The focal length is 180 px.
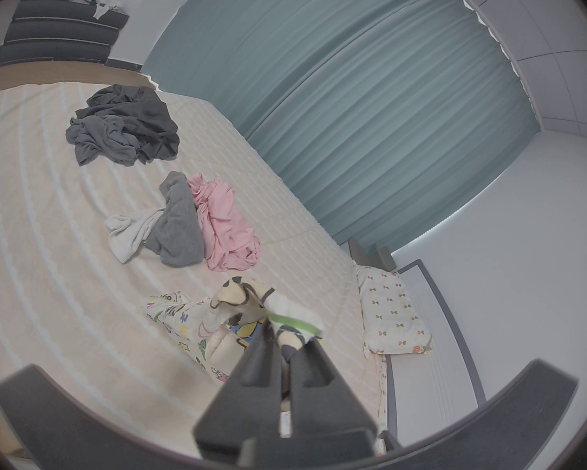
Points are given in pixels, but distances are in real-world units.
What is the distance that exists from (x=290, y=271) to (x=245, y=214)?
284 mm

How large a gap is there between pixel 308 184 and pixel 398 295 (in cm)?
109.8

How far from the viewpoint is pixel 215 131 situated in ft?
2.868

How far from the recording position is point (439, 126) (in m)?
1.084

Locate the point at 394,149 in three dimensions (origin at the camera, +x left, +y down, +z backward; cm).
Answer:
(-81.4, -66.3, -125.8)

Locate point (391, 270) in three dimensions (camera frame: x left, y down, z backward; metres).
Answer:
(-0.811, 0.301, -1.407)

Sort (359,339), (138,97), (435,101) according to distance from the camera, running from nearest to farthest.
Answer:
(138,97), (359,339), (435,101)

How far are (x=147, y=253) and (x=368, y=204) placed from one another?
1.559 metres

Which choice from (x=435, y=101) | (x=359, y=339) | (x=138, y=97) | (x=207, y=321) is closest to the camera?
(x=207, y=321)

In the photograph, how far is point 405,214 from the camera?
150.7 centimetres

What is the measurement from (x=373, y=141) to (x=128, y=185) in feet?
4.998

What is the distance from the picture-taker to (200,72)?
1.133m

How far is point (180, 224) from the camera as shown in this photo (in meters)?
0.336

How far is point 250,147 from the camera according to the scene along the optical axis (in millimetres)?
1136

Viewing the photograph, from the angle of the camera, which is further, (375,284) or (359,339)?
(375,284)

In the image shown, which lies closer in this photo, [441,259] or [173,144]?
[173,144]

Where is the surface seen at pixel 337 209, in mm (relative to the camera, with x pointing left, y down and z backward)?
(-389, -221, -1581)

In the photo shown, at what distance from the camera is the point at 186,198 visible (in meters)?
0.351

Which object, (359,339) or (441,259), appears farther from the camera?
(441,259)

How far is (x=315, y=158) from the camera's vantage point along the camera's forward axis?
1401mm

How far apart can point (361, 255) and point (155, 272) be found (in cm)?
160.5

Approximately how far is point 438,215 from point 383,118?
1.003 meters

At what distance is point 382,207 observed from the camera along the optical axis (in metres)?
1.518
